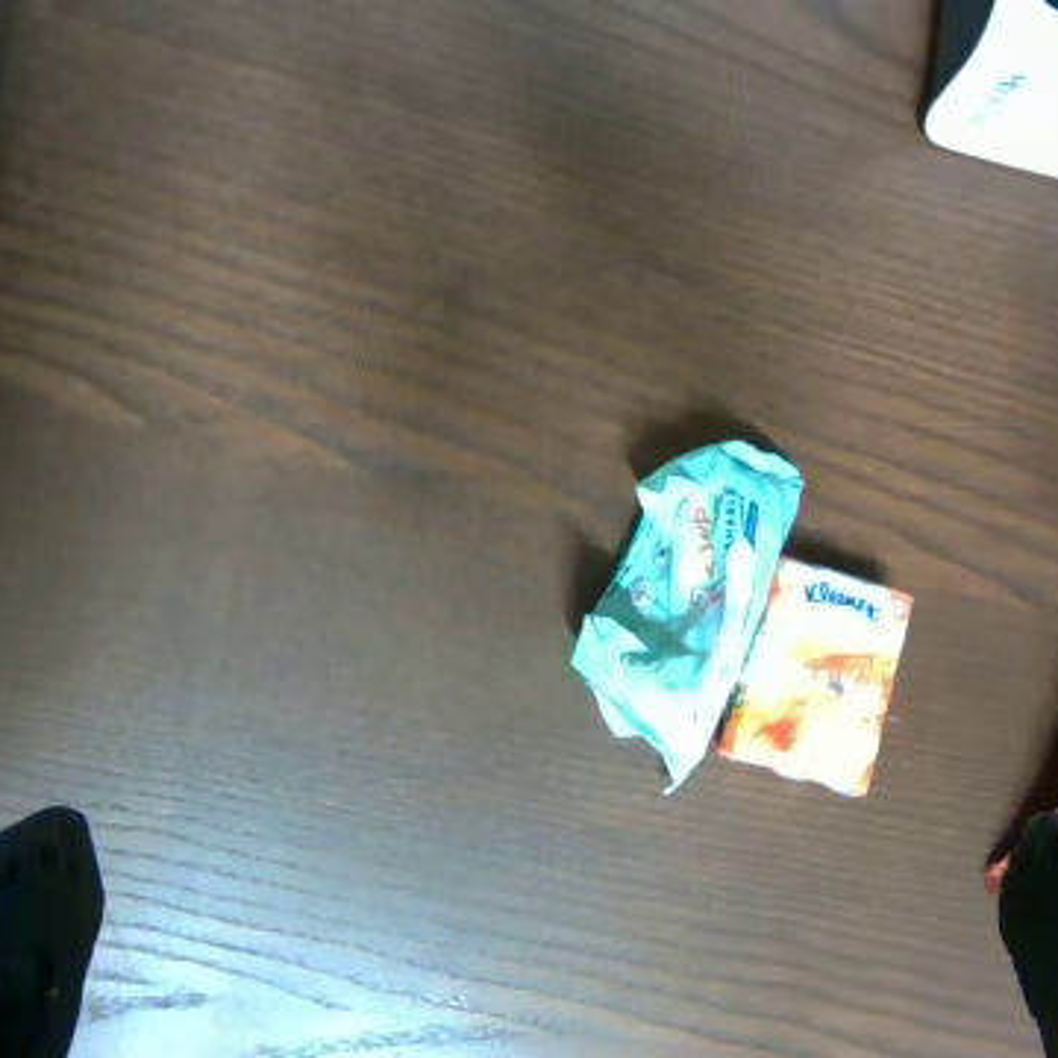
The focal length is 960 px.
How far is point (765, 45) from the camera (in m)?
0.389
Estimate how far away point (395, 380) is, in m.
0.347
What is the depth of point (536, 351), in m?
0.358
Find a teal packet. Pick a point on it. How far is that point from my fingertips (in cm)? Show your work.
Where the fingertips would meet: at (536, 870), depth ≈ 9.5 cm
Teal packet: at (659, 659), depth ≈ 30.7 cm
Forward = object depth - fingertip depth = 30.7 - 9.5 = 21.2 cm
Right of the fingertips ≈ 3.8 cm
Down from the fingertips ≈ 0.7 cm
Straight-line distance = √(forward² + right² + down²) = √(21.2² + 3.8² + 0.7²) = 21.5 cm
